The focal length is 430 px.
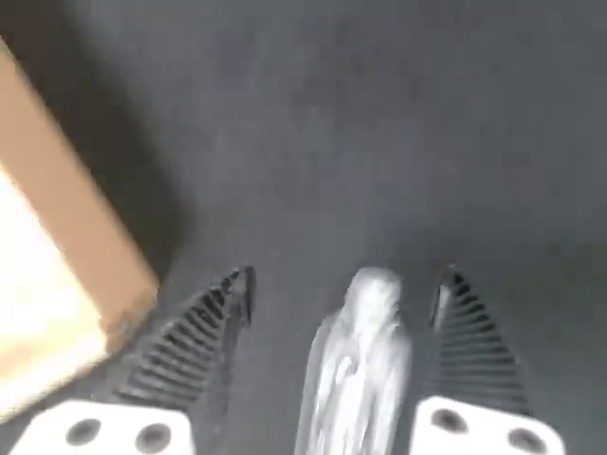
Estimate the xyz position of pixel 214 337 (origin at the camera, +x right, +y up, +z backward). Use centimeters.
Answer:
(-2.0, -2.7, -10.1)

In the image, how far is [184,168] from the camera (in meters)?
0.186

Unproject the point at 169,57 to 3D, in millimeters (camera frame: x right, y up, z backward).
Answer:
(-53, 67, -177)

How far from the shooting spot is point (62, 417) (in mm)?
75

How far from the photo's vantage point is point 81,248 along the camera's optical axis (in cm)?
15.7

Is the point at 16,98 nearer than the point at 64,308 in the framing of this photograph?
Yes

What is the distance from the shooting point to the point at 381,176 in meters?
0.183

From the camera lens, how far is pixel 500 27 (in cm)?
16.9

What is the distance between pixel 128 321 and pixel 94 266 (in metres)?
0.025

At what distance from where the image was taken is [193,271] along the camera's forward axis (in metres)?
0.197

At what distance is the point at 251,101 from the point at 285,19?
3.4 cm

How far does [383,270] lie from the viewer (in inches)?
7.56

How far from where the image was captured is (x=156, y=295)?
19.6 centimetres

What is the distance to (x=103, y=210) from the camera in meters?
0.183

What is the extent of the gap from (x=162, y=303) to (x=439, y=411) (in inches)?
6.02

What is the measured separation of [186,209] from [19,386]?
0.089 meters

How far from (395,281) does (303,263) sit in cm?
4.2

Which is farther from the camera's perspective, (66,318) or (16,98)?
(66,318)

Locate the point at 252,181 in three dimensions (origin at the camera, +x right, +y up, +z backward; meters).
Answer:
(-0.020, 0.017, -0.186)
